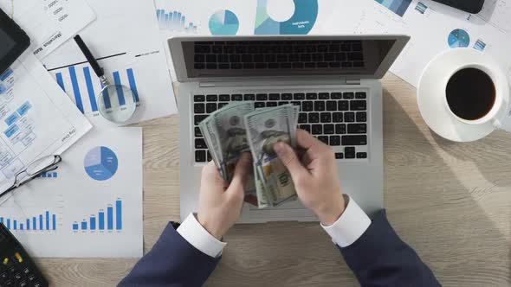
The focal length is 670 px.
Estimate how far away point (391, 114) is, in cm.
110.0
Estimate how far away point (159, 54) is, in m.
1.10
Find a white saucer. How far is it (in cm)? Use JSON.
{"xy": [438, 100], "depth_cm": 105.4}
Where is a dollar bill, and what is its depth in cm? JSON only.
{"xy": [229, 143], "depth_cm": 97.9}
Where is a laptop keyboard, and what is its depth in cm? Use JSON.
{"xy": [313, 118], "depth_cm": 105.9}
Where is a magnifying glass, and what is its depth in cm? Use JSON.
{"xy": [110, 93], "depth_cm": 109.0}
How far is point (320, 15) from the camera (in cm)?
110.2
